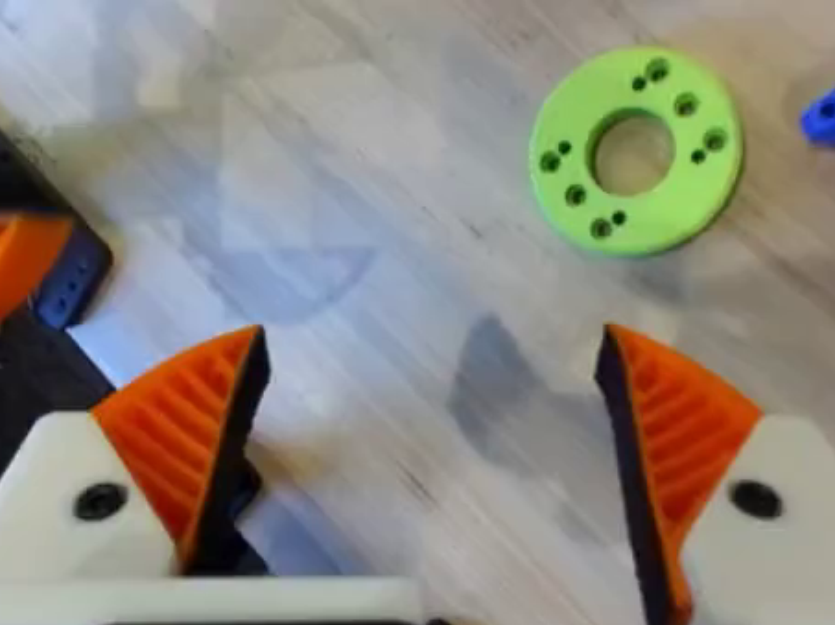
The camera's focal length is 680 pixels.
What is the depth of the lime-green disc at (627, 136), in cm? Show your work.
Actual size ~ 8.8 cm
Opposite edges: (590, 61), (680, 242)
Apparent size = sqrt((680 - 590)**2 + (242 - 61)**2) = 202 px
Depth = focal length * actual size / apparent size = 680 * 8.8 / 202 = 29.6 cm
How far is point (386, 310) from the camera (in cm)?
36.6
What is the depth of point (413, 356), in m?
0.36
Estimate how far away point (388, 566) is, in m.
0.38
